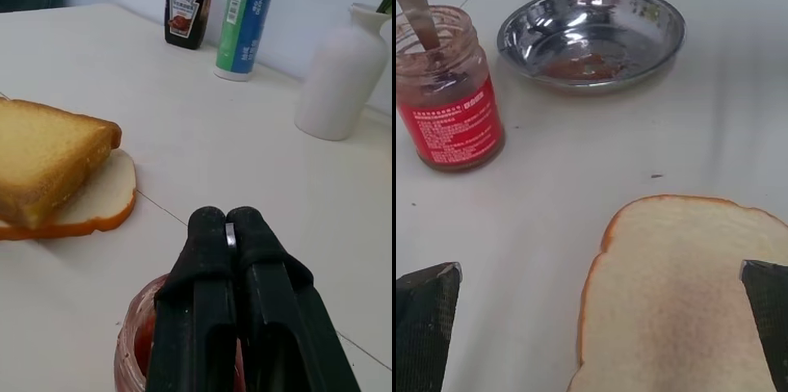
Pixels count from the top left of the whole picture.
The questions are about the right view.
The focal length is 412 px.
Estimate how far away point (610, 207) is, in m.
0.229
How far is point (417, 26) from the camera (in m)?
0.196
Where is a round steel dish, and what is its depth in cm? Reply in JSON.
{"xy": [592, 35], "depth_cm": 33.5}
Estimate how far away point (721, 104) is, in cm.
27.4
